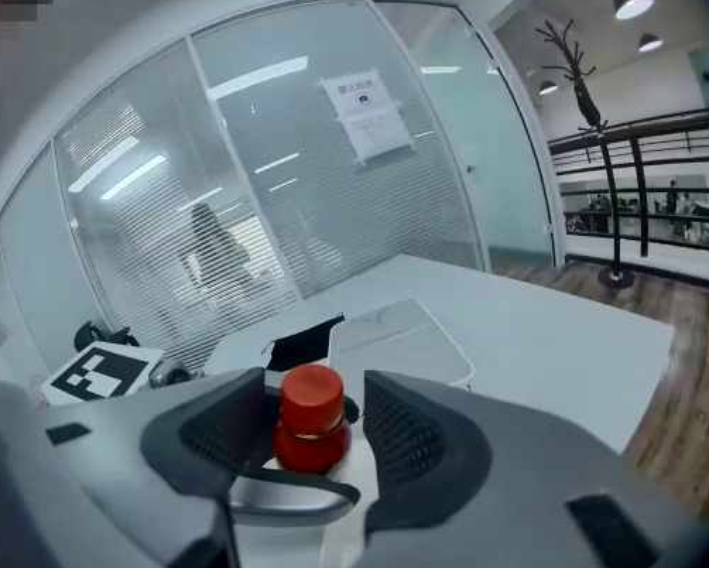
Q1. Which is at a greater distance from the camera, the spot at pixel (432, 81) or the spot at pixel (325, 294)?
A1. The spot at pixel (432, 81)

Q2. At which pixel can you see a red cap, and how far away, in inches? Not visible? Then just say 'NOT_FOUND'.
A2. (314, 392), 3.4 inches

